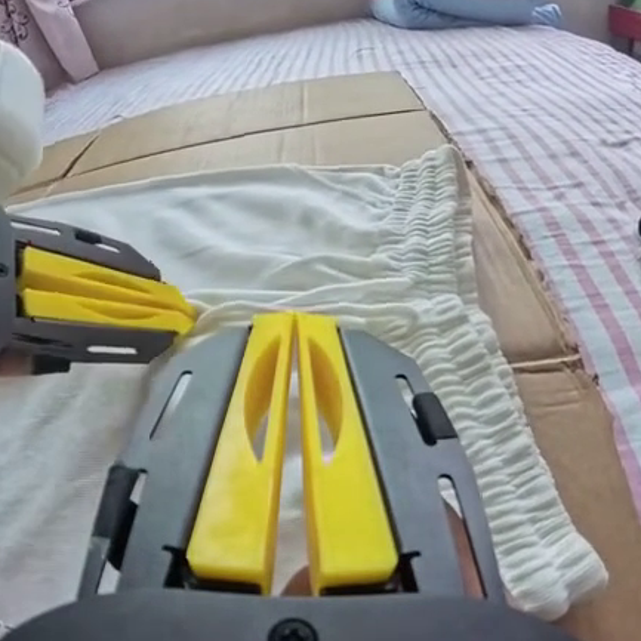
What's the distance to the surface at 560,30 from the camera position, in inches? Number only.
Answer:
61.3
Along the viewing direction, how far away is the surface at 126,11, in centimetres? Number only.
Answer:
206.8
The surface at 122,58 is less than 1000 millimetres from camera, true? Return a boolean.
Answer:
False
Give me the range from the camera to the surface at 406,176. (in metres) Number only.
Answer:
0.525
